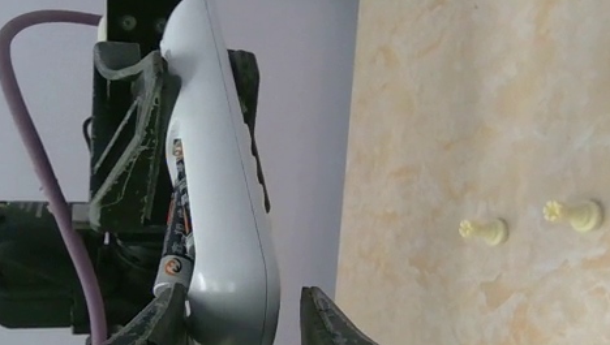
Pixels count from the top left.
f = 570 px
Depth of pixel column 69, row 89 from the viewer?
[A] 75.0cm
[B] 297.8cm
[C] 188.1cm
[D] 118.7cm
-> A
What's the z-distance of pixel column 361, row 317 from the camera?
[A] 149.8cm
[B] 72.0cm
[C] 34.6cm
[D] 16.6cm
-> B
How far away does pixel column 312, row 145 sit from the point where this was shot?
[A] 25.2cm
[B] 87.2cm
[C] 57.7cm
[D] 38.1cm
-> B
